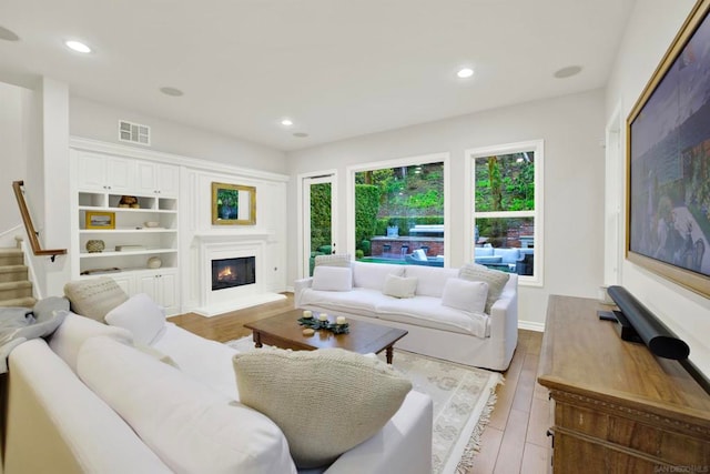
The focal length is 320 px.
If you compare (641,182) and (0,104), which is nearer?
(641,182)

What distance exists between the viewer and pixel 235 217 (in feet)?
18.0

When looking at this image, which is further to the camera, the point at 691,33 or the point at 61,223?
the point at 61,223

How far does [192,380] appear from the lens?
3.27 feet

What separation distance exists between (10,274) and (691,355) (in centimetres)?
585

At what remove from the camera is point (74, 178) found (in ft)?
12.0

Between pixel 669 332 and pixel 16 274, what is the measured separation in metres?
5.75

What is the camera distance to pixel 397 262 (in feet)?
17.2

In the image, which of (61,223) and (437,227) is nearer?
(61,223)

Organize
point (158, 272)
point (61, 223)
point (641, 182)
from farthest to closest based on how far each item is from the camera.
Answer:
point (158, 272), point (61, 223), point (641, 182)

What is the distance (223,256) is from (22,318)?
3.59 m

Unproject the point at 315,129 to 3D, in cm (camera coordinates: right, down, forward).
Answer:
(-62, -168, 498)

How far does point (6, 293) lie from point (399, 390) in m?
4.75

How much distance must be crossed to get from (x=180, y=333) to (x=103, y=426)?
179 centimetres

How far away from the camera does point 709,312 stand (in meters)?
1.05

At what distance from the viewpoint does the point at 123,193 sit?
13.4ft

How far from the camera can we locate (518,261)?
4090mm

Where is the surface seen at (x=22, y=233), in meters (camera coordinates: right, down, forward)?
(-4.50, -0.05, 4.31)

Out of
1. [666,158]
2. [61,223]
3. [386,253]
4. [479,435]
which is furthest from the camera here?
[386,253]

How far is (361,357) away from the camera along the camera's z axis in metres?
0.95

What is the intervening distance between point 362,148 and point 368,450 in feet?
16.0

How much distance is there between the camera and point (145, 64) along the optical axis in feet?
9.92

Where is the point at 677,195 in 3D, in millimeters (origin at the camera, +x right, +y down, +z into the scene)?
(1192, -152, 1177)
